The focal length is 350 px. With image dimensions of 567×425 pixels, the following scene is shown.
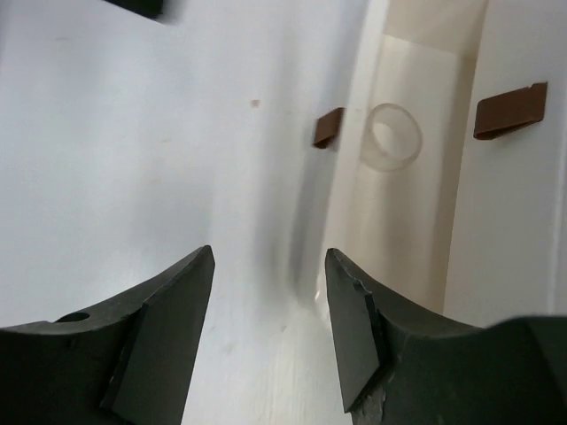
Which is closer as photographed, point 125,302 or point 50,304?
point 125,302

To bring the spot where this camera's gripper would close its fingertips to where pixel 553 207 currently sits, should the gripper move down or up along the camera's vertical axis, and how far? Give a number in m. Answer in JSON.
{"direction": "up", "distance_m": 0.021}

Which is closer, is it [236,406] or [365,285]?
[365,285]

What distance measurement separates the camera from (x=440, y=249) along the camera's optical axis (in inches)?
11.46

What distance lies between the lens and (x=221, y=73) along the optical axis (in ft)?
0.95

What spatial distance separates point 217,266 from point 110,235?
0.09 meters

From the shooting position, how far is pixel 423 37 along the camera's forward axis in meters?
0.30

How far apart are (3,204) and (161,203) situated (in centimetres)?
11.6

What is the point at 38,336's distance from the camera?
0.04 m

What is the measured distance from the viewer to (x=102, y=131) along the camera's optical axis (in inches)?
10.73

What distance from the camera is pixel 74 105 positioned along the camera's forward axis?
0.27 metres

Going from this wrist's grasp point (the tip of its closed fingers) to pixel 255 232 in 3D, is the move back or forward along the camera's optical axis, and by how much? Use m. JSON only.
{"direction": "forward", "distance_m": 0.128}

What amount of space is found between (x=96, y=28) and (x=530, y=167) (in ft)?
1.06

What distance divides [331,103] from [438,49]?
11.2 cm

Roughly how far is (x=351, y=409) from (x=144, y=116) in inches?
10.24

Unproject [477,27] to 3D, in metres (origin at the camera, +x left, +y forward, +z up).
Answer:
(-0.153, 0.271, 0.150)

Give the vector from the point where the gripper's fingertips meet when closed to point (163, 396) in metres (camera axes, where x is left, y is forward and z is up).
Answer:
(0.025, -0.059, -0.031)

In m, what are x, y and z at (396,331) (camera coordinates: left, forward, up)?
(-0.021, 0.064, -0.021)

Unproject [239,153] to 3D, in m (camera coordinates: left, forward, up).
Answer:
(0.036, 0.283, 0.052)

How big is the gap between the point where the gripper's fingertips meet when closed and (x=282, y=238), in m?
0.13

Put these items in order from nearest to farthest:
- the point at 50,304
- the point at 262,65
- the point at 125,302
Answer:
the point at 125,302
the point at 50,304
the point at 262,65

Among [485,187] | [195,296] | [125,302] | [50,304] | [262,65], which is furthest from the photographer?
[262,65]

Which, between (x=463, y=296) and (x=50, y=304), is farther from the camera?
(x=50, y=304)

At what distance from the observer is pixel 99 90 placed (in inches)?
10.86

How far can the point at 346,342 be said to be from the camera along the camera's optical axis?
0.11m

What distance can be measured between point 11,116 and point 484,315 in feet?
1.15

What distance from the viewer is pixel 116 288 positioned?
261 millimetres
